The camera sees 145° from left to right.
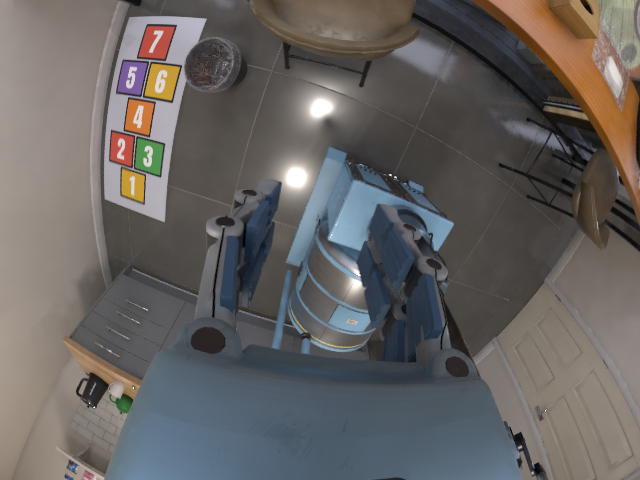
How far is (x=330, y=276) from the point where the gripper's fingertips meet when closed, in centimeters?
74.4

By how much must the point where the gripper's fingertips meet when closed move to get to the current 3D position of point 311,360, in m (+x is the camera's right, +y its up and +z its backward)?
(-0.003, -0.028, 0.095)

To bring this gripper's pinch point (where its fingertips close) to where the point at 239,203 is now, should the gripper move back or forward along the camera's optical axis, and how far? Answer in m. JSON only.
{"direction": "back", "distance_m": 0.032}

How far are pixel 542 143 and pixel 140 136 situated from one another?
8.509ft

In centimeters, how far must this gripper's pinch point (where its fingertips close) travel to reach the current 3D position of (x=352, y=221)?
66.8

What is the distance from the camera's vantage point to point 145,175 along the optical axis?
4.341 feet

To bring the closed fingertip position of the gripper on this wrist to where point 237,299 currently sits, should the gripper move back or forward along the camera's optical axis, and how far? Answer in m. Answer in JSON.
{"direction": "back", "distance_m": 0.039}

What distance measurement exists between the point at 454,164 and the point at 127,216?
2.211m

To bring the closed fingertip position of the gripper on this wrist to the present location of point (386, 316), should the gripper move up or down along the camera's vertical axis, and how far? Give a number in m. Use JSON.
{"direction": "down", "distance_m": 0.042}

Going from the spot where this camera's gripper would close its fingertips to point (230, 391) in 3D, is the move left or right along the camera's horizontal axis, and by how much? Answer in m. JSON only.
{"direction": "left", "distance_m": 0.017}

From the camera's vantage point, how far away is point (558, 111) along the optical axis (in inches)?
33.66

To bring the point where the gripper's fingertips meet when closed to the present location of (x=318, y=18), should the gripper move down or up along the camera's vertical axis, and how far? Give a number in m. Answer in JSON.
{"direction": "up", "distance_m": 0.567}

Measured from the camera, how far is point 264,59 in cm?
102.6

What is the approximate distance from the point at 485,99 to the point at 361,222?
1.121 meters

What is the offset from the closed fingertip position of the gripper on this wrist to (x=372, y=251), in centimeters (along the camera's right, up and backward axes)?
(3.2, -0.8, -0.9)

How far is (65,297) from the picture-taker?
1155 millimetres

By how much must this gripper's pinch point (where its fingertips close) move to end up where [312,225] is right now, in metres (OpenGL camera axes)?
(-0.040, 0.075, -1.172)

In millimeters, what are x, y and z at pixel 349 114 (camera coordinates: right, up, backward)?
(150, 638, -1173)

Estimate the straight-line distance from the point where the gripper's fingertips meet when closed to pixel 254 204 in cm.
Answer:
5.0

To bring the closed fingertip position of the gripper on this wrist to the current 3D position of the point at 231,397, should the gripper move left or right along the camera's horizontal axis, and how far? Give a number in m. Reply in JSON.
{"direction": "left", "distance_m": 0.017}
